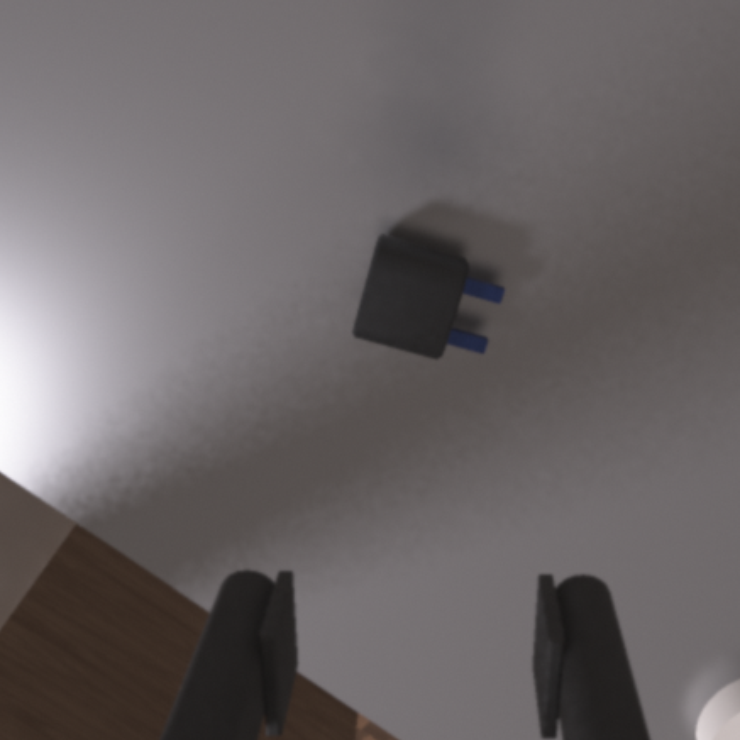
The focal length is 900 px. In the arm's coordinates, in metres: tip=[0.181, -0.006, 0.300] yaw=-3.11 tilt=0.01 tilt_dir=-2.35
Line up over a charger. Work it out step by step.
Charger: pixel (419, 298)
Going straight down, the gripper lands at: (430, 266)
Error right in the picture ≈ -0.004 m
Error up in the picture ≈ -0.013 m
Picture right, in the arm's axes = (cos(yaw), sin(yaw)) = (cos(-3.11), sin(-3.11)) = (-1.000, -0.032)
Picture up, in the arm's axes = (-sin(yaw), cos(yaw)) = (0.032, -1.000)
Move = error right × picture right + error up × picture up = -0.004 × (-1.000, -0.032) + (-0.013) × (0.032, -1.000) = (0.004, 0.013) m
Target = tip + move = (0.181, -0.006) + (0.004, 0.013) = (0.185, 0.007) m
Distance to move = √(0.004² + 0.013²) = 0.014 m
Lined up to begin with (within 0.02 m)? 0.014 < 0.02, so yes
